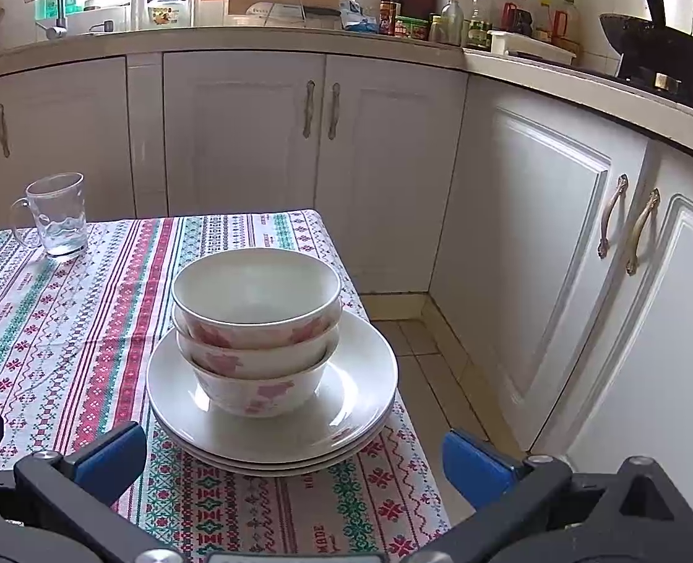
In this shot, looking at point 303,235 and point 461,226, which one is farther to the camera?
point 461,226

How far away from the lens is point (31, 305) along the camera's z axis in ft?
1.421

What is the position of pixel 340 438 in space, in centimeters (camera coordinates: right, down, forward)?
(-0.3, 10.3, 29.0)

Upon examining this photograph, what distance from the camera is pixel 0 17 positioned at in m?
1.060

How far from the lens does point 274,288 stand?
329 millimetres

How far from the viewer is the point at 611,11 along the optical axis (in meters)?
1.085

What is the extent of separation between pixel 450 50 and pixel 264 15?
632mm

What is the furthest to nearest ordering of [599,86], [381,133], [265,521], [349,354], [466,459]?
[381,133] → [599,86] → [349,354] → [265,521] → [466,459]

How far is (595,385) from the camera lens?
72.8cm

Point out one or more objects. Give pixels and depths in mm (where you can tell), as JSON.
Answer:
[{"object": "bowls", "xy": [258, 331], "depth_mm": 254}, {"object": "wok", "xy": [665, 50]}]

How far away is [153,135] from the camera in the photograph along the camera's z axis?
3.355 feet

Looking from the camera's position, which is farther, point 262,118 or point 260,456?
point 262,118

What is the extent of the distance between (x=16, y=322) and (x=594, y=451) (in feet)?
2.994

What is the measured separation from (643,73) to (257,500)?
100.3cm

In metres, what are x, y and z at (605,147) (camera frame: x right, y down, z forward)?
(0.440, -0.232, 0.668)

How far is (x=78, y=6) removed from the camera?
1200 millimetres

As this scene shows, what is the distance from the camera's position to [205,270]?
1.026 ft

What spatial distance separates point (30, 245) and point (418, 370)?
1.038 meters
